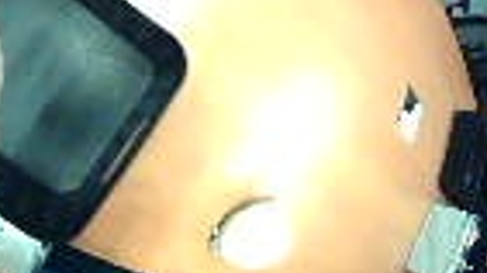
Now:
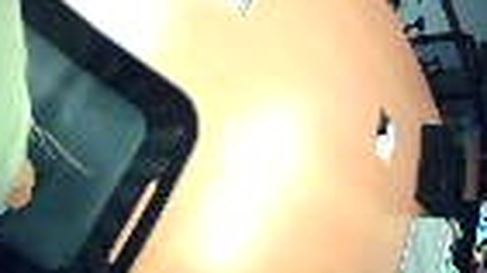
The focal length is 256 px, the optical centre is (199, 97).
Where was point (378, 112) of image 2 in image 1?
[405, 90]
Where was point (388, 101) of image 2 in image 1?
[418, 81]
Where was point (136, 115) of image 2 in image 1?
[144, 61]
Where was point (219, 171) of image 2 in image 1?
[222, 122]
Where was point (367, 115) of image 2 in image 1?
[392, 92]
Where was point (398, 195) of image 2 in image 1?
[419, 178]
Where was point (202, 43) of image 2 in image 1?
[213, 0]
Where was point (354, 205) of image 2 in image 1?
[367, 181]
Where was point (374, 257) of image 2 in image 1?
[384, 240]
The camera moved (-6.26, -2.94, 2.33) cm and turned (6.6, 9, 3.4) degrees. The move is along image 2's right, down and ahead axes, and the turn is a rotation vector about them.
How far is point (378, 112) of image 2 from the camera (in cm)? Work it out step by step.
In image 1: (405, 90)
Lens distortion: too large to triangulate
Estimated depth: about 80.7 cm
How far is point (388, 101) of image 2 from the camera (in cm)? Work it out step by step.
In image 1: (418, 81)
Lens distortion: too large to triangulate
Estimated depth: about 87.7 cm
